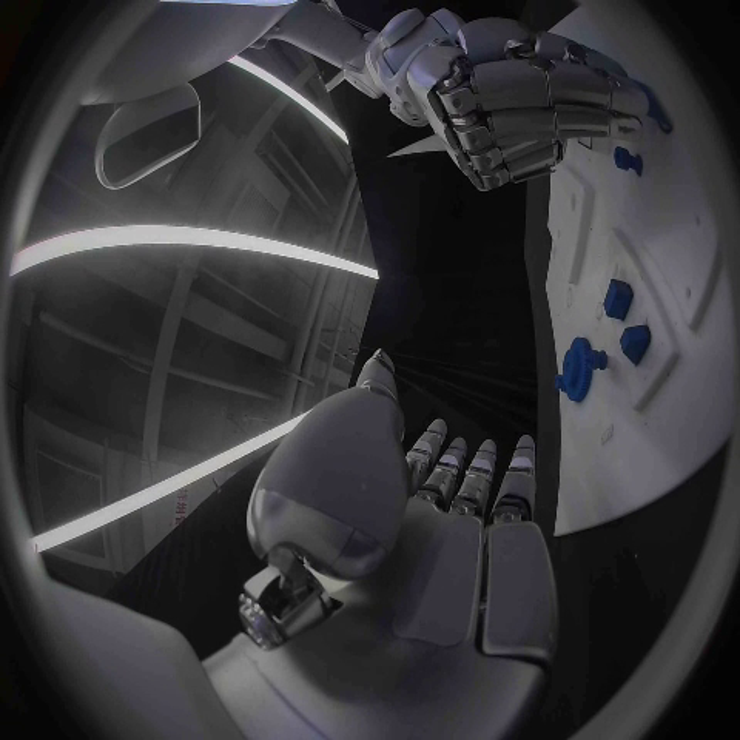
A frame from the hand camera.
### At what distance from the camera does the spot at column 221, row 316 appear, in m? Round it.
1.5

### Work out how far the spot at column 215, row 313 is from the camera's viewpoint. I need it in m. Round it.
1.5

